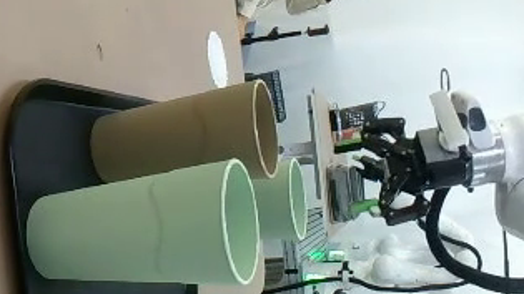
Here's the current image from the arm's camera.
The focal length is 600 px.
Which is farther out, the tan cup located at (218, 125) or the mint cup located at (182, 225)?
Answer: tan cup
Width of the mint cup located at (182, 225) greater than 0.09 m? Return a boolean.
Answer: false
Roughly how long would you say the mint cup located at (182, 225) is (meters)? Roughly is fine. Digits only.
Answer: 0.17
